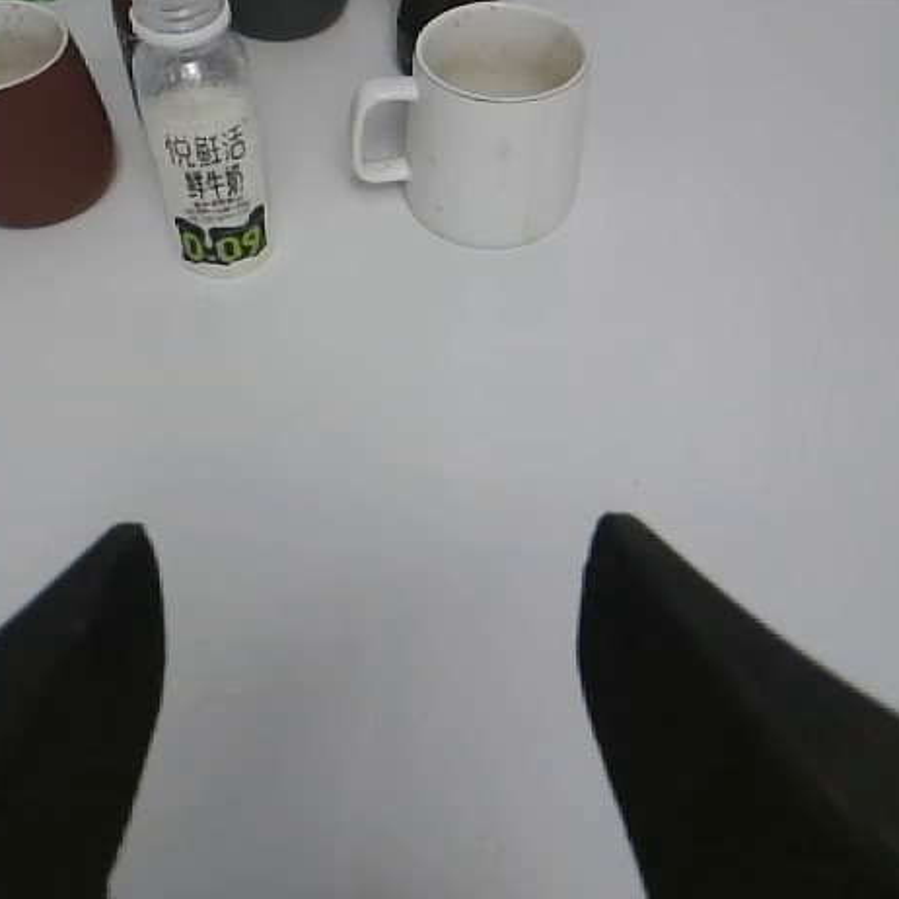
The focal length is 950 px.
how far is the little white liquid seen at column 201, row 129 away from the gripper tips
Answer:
About 0.321 m straight-line.
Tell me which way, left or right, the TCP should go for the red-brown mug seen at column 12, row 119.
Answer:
Left, as far as I can tell.
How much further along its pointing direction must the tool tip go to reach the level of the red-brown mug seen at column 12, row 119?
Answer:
Roughly 0.357 m ahead of the tips.
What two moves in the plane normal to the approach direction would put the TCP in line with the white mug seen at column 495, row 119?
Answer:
0.059 m right and 0.009 m up, roughly.
